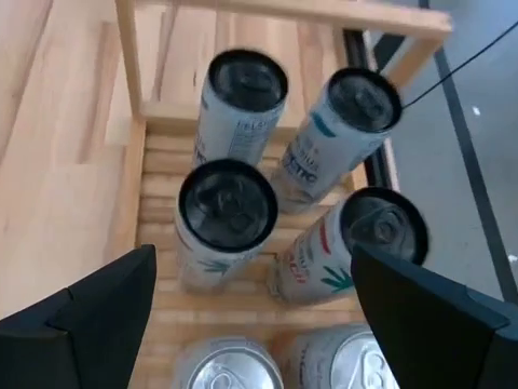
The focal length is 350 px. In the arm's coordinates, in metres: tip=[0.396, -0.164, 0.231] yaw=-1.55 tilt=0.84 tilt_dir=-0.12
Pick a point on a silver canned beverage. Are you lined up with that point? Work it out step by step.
Silver canned beverage: pixel (226, 362)
Where the gripper would land, going straight down: (196, 333)
Offset right in the image ≈ 0.007 m
Offset up in the image ≈ -0.027 m
Image right, in the arm's axes = (cos(yaw), sin(yaw)) = (cos(-1.55), sin(-1.55)) = (0.021, -1.000)
Image up, in the arm's axes = (-sin(yaw), cos(yaw)) = (1.000, 0.021)
Move = offset right × image right + offset up × image up = 0.007 × (0.021, -1.000) + (-0.027) × (1.000, 0.021) = (-0.027, -0.008) m
Target = tip + move = (0.396, -0.164) + (-0.027, -0.008) = (0.369, -0.172) m
Length of the move = √((-0.027)² + (-0.008)²) = 0.028 m
Lined up (within 0.02 m)? 0.028 ≥ 0.02, so no
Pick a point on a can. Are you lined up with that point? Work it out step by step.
Can: pixel (245, 82)
Where the gripper would land, going straight down: (196, 333)
Offset right in the image ≈ 0.013 m
Offset up in the image ≈ 0.138 m
Image right, in the arm's axes = (cos(yaw), sin(yaw)) = (cos(-1.55), sin(-1.55)) = (0.021, -1.000)
Image up, in the arm's axes = (-sin(yaw), cos(yaw)) = (1.000, 0.021)
Move = offset right × image right + offset up × image up = 0.013 × (0.021, -1.000) + 0.138 × (1.000, 0.021) = (0.138, -0.010) m
Target = tip + move = (0.396, -0.164) + (0.138, -0.010) = (0.534, -0.174) m
Length of the move = √(0.138² + (-0.010)²) = 0.138 m
Lined up (within 0.02 m)? 0.138 ≥ 0.02, so no
